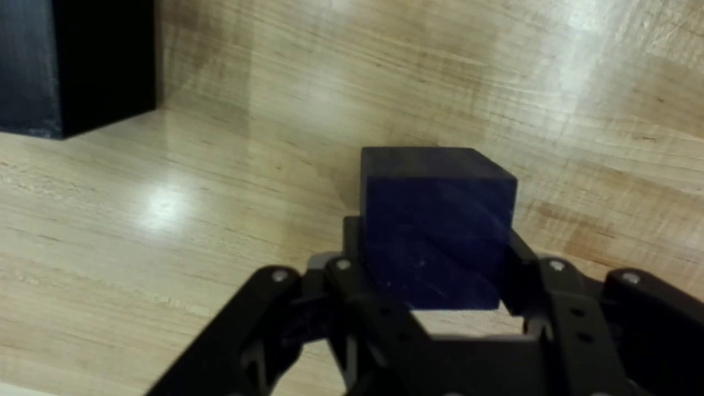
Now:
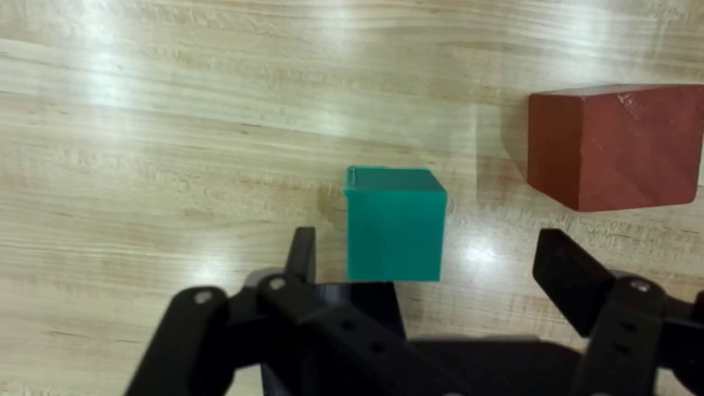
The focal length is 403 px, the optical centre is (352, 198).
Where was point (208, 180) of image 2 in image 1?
out of view
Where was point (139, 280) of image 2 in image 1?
out of view
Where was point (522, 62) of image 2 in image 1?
out of view
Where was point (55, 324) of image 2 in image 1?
out of view
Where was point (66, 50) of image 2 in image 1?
out of view
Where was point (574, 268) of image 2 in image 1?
on the gripper
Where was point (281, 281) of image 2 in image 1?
on the gripper
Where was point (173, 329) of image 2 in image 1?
on the gripper
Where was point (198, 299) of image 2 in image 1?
on the gripper
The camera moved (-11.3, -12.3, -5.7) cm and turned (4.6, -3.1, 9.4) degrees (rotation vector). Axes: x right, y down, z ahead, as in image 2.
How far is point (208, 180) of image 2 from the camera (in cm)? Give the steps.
In image 1: out of view, so can't triangulate
Estimated depth: about 22.4 cm
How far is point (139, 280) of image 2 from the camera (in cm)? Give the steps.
In image 1: out of view, so can't triangulate
Estimated depth: about 24.1 cm
